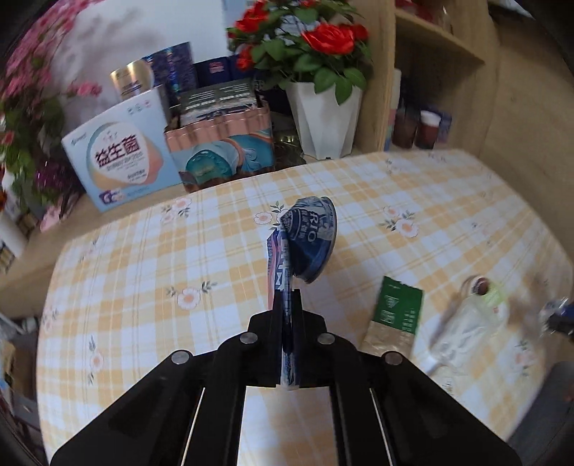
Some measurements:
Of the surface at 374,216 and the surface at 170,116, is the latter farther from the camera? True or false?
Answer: True
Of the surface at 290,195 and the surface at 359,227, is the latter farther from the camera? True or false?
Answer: False
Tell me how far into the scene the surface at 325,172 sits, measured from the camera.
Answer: Roughly 39.4cm.
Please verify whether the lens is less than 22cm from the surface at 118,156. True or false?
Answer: False
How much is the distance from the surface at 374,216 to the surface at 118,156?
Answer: About 52.1cm, straight-line.
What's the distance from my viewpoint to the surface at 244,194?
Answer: Roughly 36.1cm.
